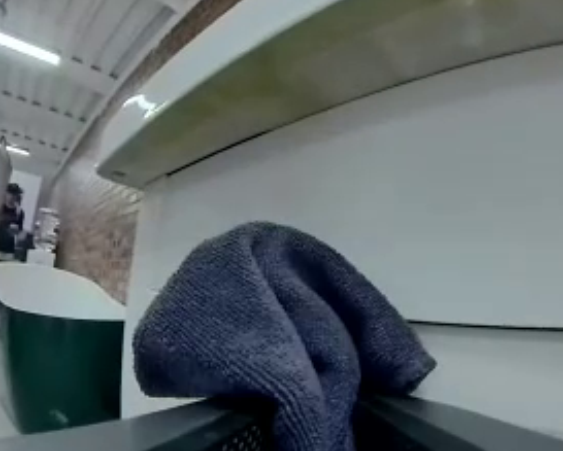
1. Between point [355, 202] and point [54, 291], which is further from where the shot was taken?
Out of point [54, 291] and point [355, 202], the one further from the camera is point [54, 291].
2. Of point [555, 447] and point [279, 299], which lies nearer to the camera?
Comparing point [555, 447] and point [279, 299], the smaller distance from the camera belongs to point [555, 447].
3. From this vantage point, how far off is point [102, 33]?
Relative to the camera, point [102, 33] sits at a depth of 96.5 inches.
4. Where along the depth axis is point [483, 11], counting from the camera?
The range from the camera to point [483, 11] is 2.7 inches.
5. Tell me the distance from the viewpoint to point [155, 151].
The range from the camera to point [155, 151] is 8.1 inches.
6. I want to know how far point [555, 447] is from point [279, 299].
Going straight from point [555, 447] to point [279, 299] covers 3.4 inches.
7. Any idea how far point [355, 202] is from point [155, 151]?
The 3D distance between point [355, 202] and point [155, 151] comes to 6.0 inches.
